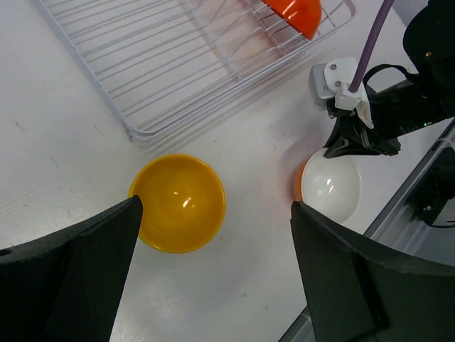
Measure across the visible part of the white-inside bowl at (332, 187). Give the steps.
Real span ≈ 10.8 cm
Opposite edges: (300, 166), (360, 198)
Span in the image = sqrt((360 - 300)^2 + (198 - 166)^2) = 68 px
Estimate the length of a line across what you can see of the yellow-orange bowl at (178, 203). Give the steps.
Real span ≈ 11.1 cm
Opposite edges: (167, 155), (190, 251)
Span in the image = sqrt((190 - 167)^2 + (251 - 155)^2) = 99 px
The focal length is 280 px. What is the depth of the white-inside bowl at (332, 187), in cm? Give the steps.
Depth = focal length * real span / span in the image = 280 * 10.8 / 68 = 44.5 cm
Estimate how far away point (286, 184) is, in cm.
44.9
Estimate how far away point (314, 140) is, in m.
0.488
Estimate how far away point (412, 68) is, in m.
0.637
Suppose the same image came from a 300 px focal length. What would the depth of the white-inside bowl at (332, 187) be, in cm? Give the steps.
Depth = focal length * real span / span in the image = 300 * 10.8 / 68 = 47.6 cm
